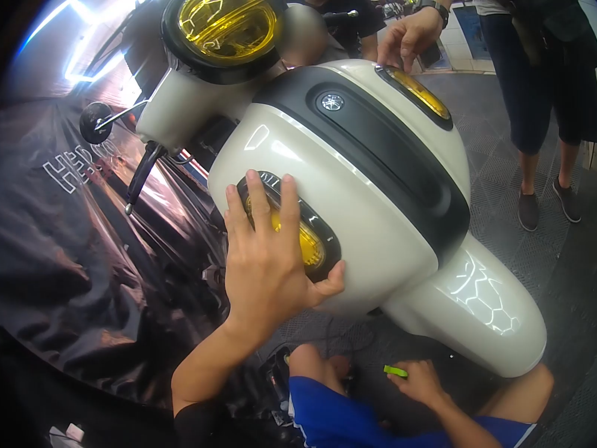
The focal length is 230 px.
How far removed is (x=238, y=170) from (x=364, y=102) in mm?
173

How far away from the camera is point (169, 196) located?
1894 millimetres

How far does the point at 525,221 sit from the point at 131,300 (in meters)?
1.635

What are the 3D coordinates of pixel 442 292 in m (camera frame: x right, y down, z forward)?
(0.221, 0.108, 0.295)

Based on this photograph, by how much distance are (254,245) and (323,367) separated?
517mm

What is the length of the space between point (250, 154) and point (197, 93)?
133 millimetres

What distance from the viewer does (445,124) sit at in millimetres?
273

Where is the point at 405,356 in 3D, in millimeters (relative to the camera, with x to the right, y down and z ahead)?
(395, 509, 703)

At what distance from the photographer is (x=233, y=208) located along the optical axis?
0.256 m

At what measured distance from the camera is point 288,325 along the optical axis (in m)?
1.177

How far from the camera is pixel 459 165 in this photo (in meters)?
0.257

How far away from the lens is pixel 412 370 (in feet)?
1.126

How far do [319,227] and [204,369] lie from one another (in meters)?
0.239

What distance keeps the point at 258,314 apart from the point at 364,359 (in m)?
0.801

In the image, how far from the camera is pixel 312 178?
0.800 ft

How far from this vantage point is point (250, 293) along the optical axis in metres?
0.219

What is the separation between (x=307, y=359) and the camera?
22.69 inches

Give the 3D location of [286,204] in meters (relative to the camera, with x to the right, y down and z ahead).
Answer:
(-0.012, -0.019, 0.224)
